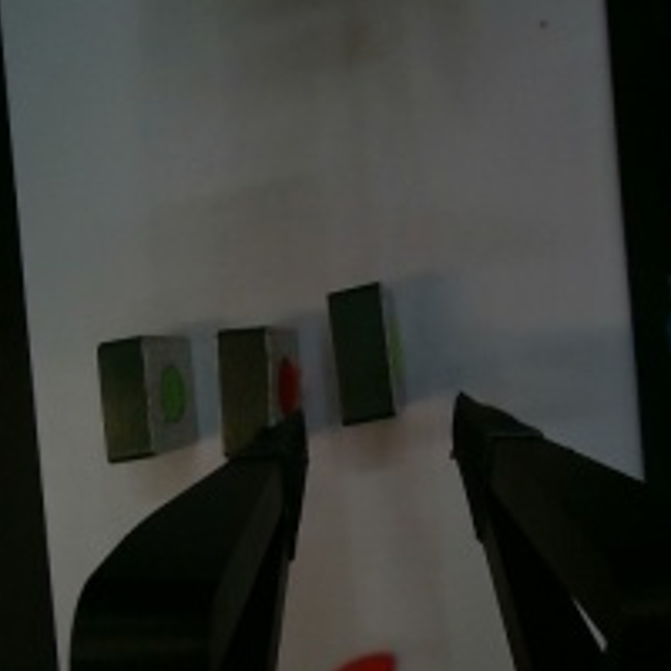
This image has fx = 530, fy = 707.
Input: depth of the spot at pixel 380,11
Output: ~22.1 cm
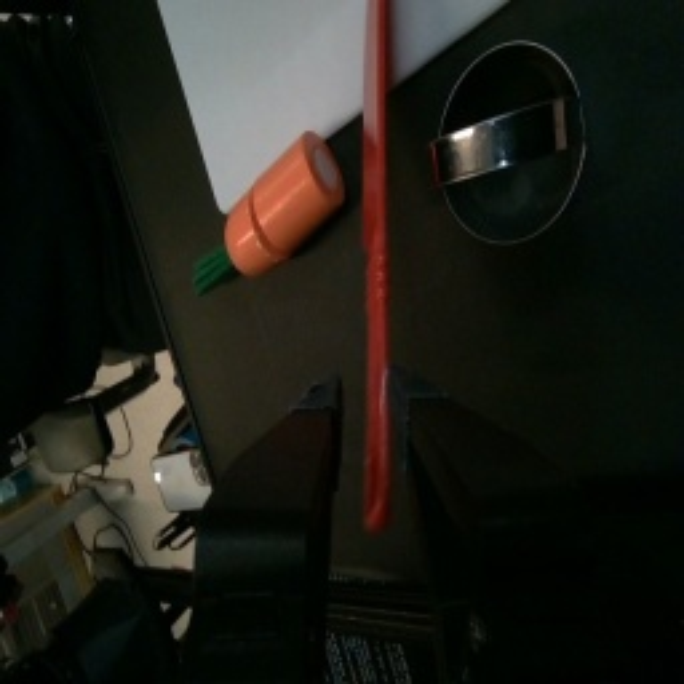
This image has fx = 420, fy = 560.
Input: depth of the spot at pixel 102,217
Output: ~59.0 cm
